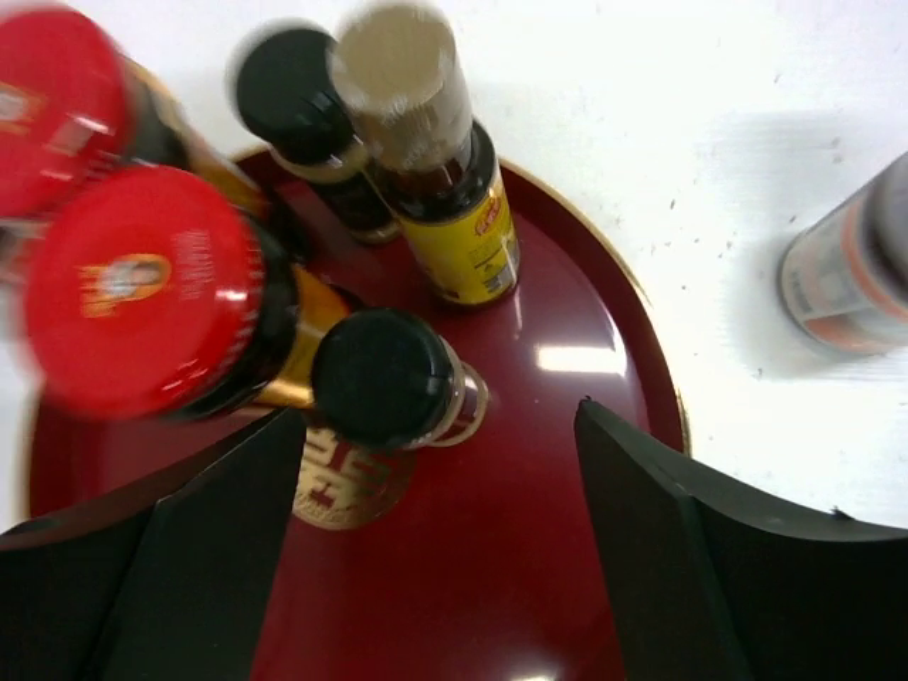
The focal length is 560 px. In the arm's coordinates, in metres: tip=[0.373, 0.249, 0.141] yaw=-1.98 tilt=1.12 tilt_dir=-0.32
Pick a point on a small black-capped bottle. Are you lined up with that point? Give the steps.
Small black-capped bottle: pixel (392, 389)
Where the gripper would land if lowered vertically: (444, 421)
Error right in the picture ~ -0.013 m
Error up in the picture ~ 0.008 m
Picture right, in the arm's axes = (cos(yaw), sin(yaw)) = (cos(-1.98), sin(-1.98)) = (-0.398, -0.917)
Picture up, in the arm's axes = (-sin(yaw), cos(yaw)) = (0.917, -0.398)
Move = error right * picture right + error up * picture up = -0.013 * (-0.398, -0.917) + 0.008 * (0.917, -0.398) = (0.013, 0.009) m
Goal = tip + move = (0.373, 0.249) + (0.013, 0.009) = (0.386, 0.258) m
Length of the move = sqrt(0.013**2 + 0.009**2) = 0.016 m
Lined up (within 0.02 m)? 0.016 < 0.02, so yes
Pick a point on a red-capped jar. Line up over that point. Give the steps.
Red-capped jar: pixel (165, 304)
Where the gripper would land if lowered vertically: (444, 421)
Error right in the picture ~ -0.063 m
Error up in the picture ~ 0.027 m
Picture right, in the arm's axes = (cos(yaw), sin(yaw)) = (cos(-1.98), sin(-1.98)) = (-0.398, -0.917)
Picture up, in the arm's axes = (-sin(yaw), cos(yaw)) = (0.917, -0.398)
Move = error right * picture right + error up * picture up = -0.063 * (-0.398, -0.917) + 0.027 * (0.917, -0.398) = (0.050, 0.047) m
Goal = tip + move = (0.373, 0.249) + (0.050, 0.047) = (0.423, 0.296) m
Length of the move = sqrt(0.050**2 + 0.047**2) = 0.069 m
Lined up before the move (within 0.02 m)? 0.069 >= 0.02, so no
